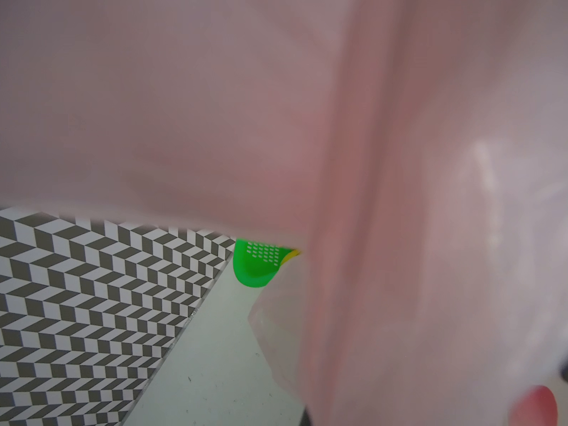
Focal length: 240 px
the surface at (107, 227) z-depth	48.4 cm.
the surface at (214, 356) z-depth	47.8 cm.
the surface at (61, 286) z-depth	47.3 cm.
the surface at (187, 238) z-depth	56.8 cm.
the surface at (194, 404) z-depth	45.4 cm.
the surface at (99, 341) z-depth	52.9 cm.
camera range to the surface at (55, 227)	44.9 cm.
